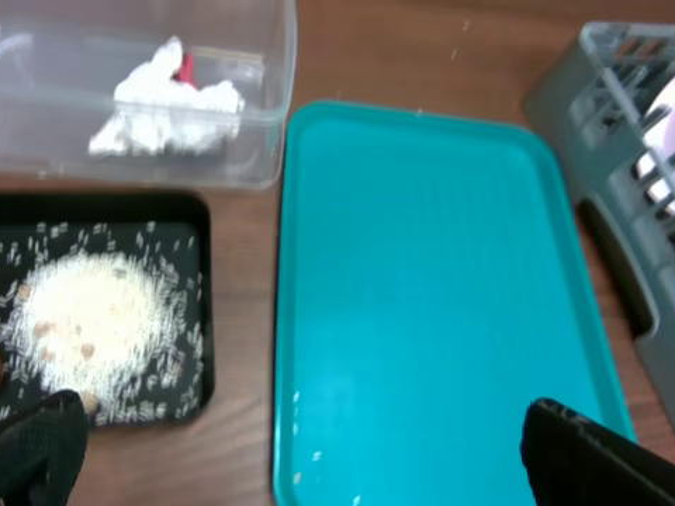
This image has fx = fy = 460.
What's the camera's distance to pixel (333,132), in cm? 48.6 centimetres
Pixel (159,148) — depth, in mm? 387 millimetres
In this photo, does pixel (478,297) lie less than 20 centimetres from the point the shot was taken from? No
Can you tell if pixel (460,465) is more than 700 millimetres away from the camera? No
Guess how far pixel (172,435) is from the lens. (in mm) 326 millimetres
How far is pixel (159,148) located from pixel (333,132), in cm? 18.4 centimetres
